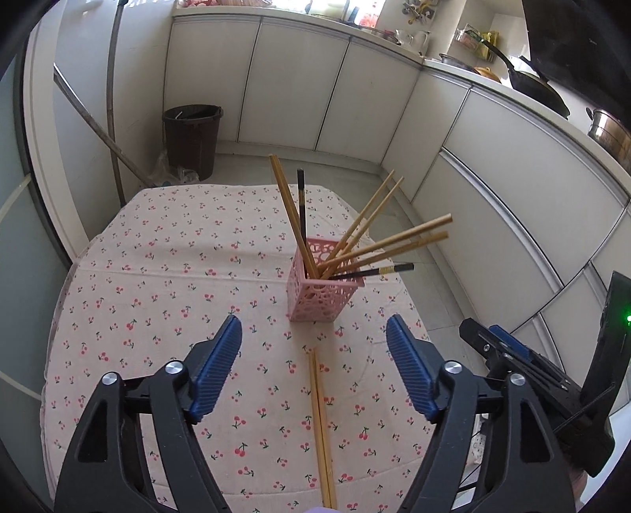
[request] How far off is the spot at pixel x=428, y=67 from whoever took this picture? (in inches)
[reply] It's about 32.4 inches away.
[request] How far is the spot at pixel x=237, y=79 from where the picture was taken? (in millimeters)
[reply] Roughly 821 millimeters.
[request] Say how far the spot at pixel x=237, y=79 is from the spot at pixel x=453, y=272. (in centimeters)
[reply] Roughly 122.4 centimeters in a straight line.
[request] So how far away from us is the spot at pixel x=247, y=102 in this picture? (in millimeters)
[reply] The spot at pixel x=247, y=102 sits about 920 millimeters away.
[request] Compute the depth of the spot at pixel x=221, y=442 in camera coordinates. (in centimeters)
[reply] The camera is 20.0 centimeters from the spot at pixel x=221, y=442.
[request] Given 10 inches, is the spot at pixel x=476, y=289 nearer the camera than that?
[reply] No
